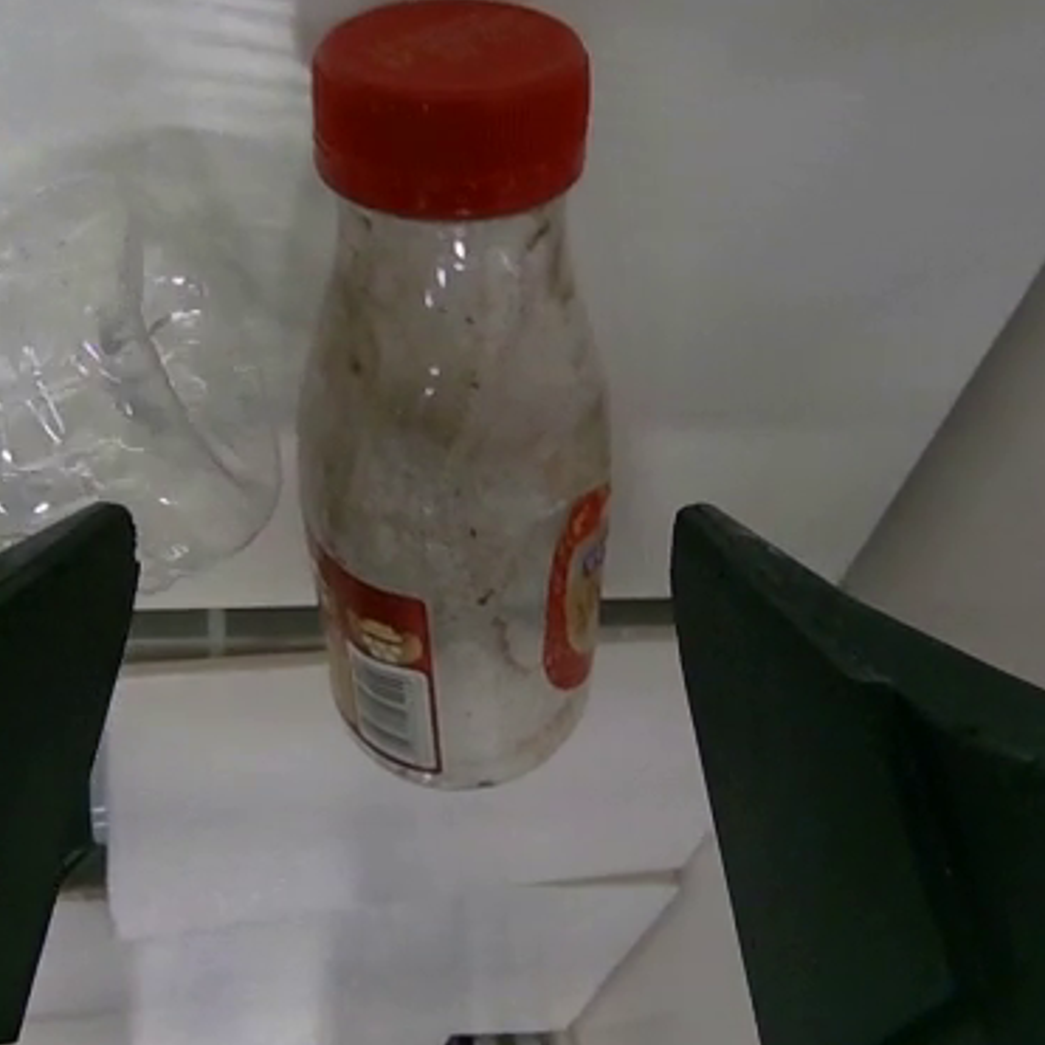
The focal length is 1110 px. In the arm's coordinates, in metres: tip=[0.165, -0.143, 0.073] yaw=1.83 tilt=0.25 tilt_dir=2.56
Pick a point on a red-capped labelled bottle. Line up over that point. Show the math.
Red-capped labelled bottle: at (449, 446)
Where the gripper would land: (361, 349)
Error right in the picture: about 0.013 m
Error up in the picture: about -0.015 m
Picture right, in the arm's axes = (cos(yaw), sin(yaw)) = (cos(1.83), sin(1.83)) = (-0.256, 0.967)
Picture up, in the arm's axes = (-sin(yaw), cos(yaw)) = (-0.967, -0.256)
Move = error right * picture right + error up * picture up = 0.013 * (-0.256, 0.967) + (-0.015) * (-0.967, -0.256) = (0.011, 0.016) m
Target = tip + move = (0.165, -0.143) + (0.011, 0.016) = (0.176, -0.127) m
Distance to move = sqrt(0.011^2 + 0.016^2) = 0.019 m
Lined up to begin with (within 0.02 m)? 0.019 < 0.02, so yes
